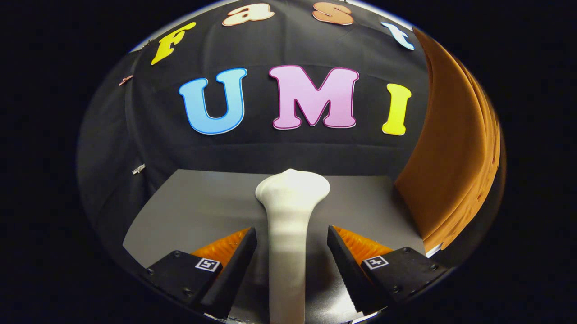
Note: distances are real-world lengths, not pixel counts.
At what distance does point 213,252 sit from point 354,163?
755 millimetres

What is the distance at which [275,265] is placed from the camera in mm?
122

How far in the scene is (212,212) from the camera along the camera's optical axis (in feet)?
0.696

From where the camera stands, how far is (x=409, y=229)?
168 mm

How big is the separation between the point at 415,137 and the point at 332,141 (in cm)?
56.0

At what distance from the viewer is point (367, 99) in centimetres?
51.5

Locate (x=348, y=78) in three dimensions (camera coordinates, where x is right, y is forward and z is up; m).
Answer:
(0.229, 0.460, 0.421)

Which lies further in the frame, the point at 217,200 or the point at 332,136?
the point at 332,136

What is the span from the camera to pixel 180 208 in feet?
0.690

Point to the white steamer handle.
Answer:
(288,234)

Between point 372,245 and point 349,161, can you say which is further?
point 349,161

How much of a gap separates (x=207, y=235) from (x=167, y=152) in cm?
74.6

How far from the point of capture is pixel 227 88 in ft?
1.550

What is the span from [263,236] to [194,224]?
0.405 ft

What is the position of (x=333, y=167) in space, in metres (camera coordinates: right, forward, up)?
(0.214, 0.733, 0.005)

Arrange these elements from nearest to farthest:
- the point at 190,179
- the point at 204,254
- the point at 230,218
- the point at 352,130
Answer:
the point at 204,254, the point at 230,218, the point at 190,179, the point at 352,130

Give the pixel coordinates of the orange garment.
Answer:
(450, 171)

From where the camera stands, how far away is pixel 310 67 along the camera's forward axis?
43.9 centimetres

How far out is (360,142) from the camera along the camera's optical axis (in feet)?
2.131
